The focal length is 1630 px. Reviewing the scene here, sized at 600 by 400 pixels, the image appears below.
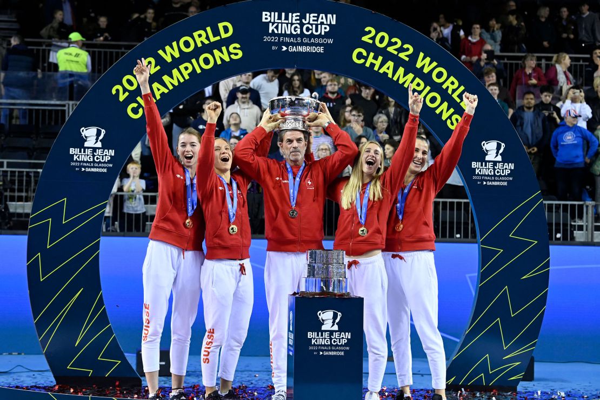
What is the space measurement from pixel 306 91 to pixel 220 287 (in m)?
9.37

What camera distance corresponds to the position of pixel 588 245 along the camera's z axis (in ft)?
58.7

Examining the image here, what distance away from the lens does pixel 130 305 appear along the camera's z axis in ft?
57.6

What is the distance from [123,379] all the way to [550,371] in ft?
16.9

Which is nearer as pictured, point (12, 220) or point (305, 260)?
point (305, 260)

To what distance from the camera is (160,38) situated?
1341 cm

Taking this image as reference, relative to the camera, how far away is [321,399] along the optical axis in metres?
10.00

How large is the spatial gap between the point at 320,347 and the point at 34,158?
1183 cm

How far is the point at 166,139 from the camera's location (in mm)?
12531

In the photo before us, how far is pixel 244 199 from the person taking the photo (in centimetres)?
1249

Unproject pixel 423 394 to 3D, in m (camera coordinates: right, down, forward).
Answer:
(1.03, 1.61, 13.56)

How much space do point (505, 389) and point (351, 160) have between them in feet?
8.44

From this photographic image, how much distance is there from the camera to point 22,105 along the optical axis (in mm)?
21312

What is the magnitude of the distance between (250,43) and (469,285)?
5.40 m

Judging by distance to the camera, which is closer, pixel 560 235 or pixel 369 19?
pixel 369 19

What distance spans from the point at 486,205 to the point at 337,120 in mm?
6429

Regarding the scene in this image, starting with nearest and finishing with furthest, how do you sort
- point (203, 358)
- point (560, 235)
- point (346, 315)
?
point (346, 315) < point (203, 358) < point (560, 235)

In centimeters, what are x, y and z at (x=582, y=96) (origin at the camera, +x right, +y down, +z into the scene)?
(362, -132, 2086)

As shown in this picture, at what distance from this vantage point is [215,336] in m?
11.9

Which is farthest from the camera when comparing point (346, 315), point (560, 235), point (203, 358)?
point (560, 235)

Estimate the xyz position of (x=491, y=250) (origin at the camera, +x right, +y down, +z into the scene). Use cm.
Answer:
(160, 42, 1370)

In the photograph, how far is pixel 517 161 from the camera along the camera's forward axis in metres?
13.9

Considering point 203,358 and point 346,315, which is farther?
point 203,358
